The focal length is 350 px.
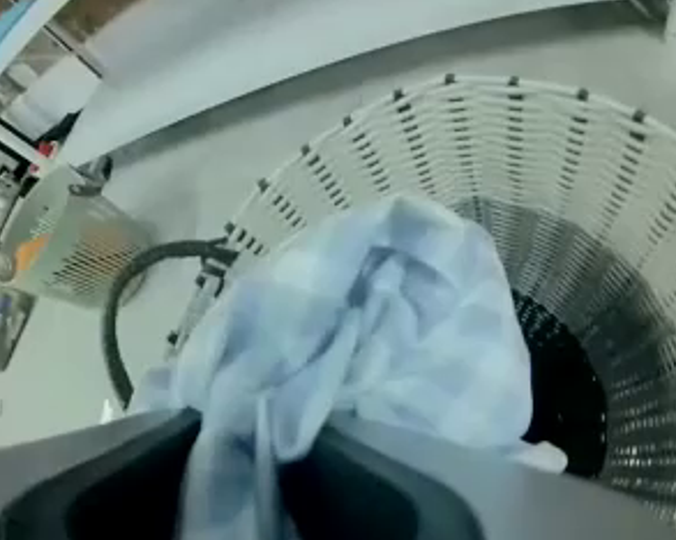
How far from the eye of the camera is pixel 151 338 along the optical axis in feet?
2.470

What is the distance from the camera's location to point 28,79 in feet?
4.034

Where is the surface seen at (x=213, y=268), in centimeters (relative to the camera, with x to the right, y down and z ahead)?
(-8.5, 0.0, 22.9)

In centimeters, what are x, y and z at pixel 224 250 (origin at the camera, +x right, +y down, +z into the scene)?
(-7.8, -1.3, 23.4)

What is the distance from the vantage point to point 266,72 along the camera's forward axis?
0.741 meters

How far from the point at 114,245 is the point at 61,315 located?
0.471 metres

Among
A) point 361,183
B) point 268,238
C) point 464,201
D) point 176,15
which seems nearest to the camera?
point 268,238

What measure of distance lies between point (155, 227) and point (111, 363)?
86.4cm

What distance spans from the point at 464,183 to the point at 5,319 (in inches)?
58.75

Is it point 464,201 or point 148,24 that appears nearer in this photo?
point 464,201

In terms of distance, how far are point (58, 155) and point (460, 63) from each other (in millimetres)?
1422

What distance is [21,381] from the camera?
868 mm

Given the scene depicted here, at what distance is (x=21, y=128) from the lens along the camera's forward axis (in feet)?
4.949

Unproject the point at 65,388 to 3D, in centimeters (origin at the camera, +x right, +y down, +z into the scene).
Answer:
(-76.0, 36.6, 78.5)

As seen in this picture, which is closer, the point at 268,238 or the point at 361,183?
the point at 268,238

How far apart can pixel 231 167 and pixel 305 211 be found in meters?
0.702

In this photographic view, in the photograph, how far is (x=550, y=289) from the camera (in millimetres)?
396

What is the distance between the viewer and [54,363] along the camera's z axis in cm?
84.1

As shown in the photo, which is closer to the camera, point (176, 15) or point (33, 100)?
point (176, 15)

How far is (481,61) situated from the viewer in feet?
2.463

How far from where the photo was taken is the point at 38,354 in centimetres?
88.9

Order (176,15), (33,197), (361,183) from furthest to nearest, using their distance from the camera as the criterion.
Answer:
(176,15) > (33,197) > (361,183)

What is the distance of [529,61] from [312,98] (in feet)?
1.787
